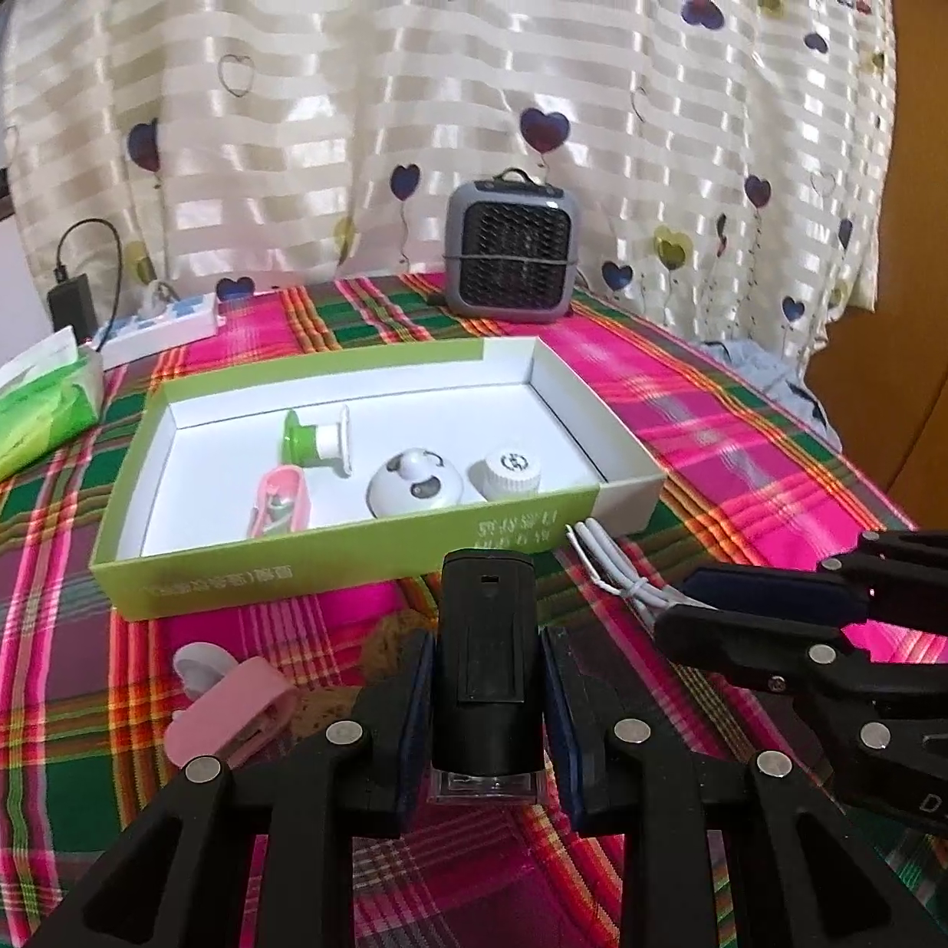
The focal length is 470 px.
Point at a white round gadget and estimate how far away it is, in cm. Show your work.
Location: (414, 482)
Opposite edges: (368, 488), (458, 472)
Size in the image = sqrt((458 - 368)^2 + (488 - 472)^2) = 91 px
Real size: about 4.2 cm
Depth = focal length * real size / size in the image = 470 * 4.2 / 91 = 21.7 cm
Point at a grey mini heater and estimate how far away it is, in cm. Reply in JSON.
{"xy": [512, 233], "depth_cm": 34.8}
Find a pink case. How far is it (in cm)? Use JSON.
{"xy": [248, 708], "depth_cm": 11.8}
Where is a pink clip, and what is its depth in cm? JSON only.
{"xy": [282, 503], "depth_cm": 18.6}
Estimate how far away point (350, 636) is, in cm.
16.5
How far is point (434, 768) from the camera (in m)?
0.098
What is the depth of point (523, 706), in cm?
10.0
